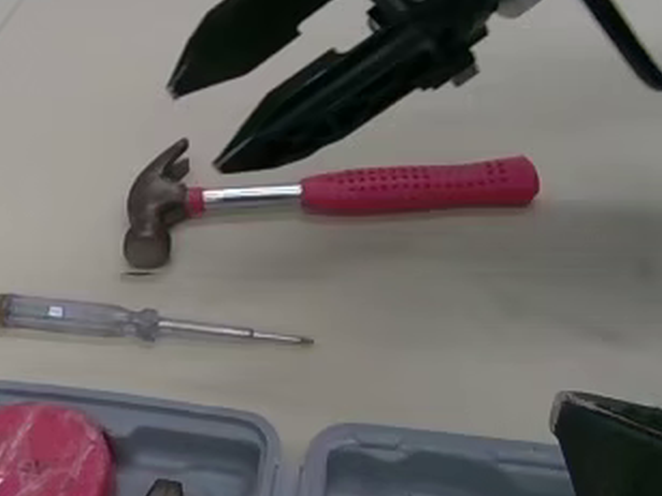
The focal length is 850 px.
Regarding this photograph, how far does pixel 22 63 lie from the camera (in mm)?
492

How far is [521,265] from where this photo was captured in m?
0.365

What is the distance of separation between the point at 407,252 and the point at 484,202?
44 millimetres

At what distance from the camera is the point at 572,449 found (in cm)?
10.2

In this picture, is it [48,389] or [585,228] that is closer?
[48,389]

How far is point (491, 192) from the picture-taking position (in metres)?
0.385

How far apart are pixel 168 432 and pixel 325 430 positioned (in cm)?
5.3

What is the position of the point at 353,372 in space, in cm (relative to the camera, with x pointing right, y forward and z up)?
(0.8, 32.0, -4.7)

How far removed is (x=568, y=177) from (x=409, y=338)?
12.4 centimetres

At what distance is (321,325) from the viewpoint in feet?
1.104

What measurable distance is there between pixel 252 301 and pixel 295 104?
101 mm

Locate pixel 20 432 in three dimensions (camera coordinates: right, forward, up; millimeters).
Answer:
(-104, 269, -62)

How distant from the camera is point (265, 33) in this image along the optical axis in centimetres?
30.9

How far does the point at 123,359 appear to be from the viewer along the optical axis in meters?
0.322

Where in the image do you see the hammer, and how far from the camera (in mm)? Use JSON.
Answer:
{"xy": [362, 187], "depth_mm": 381}

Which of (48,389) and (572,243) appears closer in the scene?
(48,389)

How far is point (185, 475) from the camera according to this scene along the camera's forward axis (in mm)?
273
